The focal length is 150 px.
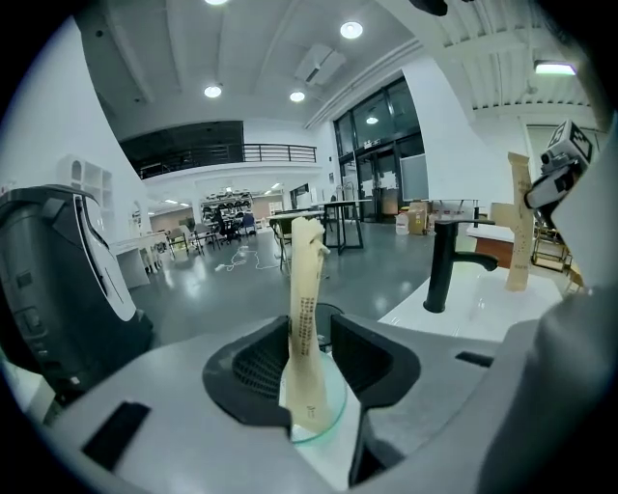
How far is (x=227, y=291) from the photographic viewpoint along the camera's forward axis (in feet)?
4.53

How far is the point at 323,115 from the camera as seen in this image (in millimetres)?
4915

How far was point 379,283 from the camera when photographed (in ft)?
4.12

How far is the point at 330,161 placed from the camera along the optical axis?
583.9 cm

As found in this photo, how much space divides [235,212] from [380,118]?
20.996ft

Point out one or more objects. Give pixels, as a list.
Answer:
- toothbrush [303,289]
- clear glass cup [336,409]

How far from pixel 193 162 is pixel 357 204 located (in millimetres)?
6953

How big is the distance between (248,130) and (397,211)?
665.8 cm

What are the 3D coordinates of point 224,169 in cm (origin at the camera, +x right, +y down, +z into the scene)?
(-321.8, -280.2, 466.8)

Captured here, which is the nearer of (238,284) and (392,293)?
(392,293)

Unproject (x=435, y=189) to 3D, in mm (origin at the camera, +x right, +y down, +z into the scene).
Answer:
(3053, -1308, 2743)

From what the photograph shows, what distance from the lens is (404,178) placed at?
371.1 cm

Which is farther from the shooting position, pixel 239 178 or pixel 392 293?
pixel 239 178

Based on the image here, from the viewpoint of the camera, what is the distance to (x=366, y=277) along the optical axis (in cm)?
139.0

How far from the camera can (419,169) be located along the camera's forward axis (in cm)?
323.6

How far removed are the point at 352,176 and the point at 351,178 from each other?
0.15 m

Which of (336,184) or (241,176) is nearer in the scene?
(241,176)

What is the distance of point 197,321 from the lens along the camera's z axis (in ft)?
2.99
